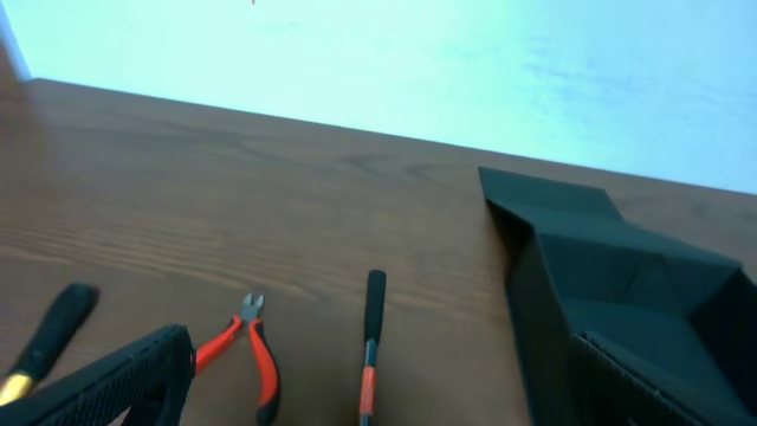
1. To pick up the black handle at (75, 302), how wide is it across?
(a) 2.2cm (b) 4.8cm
(a)
